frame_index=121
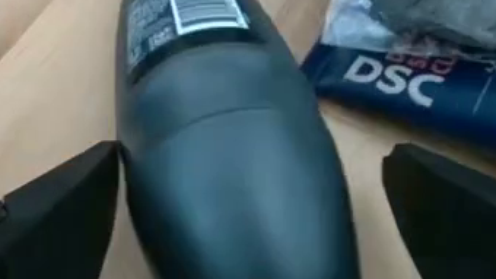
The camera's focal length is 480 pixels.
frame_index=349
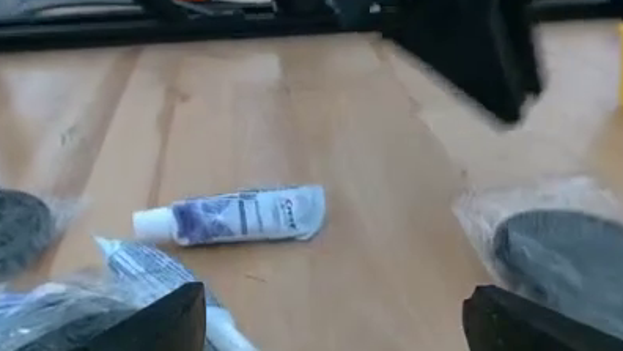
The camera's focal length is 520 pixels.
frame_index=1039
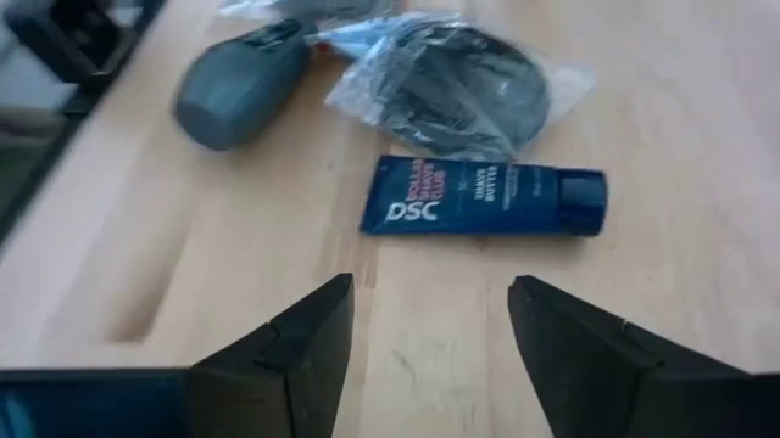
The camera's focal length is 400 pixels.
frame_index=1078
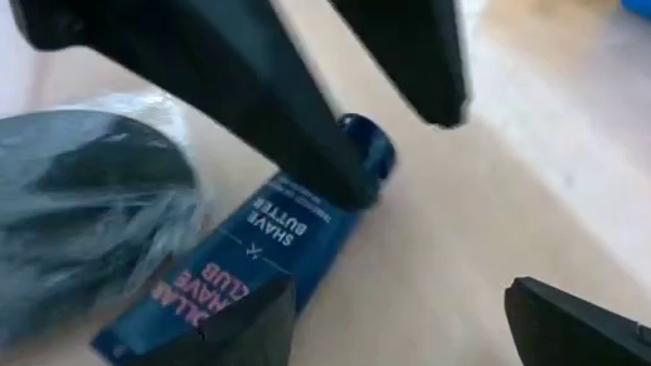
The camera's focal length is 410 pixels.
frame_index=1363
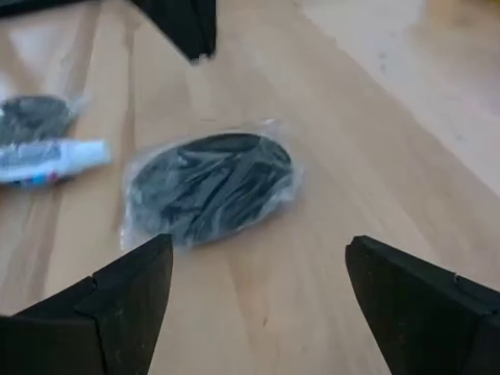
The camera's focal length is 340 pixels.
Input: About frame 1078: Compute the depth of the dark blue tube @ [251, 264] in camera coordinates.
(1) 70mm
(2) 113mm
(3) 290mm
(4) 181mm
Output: 2
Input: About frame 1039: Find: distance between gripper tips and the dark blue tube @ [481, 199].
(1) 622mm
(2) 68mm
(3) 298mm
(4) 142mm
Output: 2
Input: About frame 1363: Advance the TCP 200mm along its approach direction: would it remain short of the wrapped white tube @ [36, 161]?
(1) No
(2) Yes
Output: 1
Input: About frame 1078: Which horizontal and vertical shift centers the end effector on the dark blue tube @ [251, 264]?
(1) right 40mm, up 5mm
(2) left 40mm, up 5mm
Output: 2
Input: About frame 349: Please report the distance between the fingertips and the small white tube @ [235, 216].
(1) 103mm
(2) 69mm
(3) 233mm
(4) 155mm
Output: 4
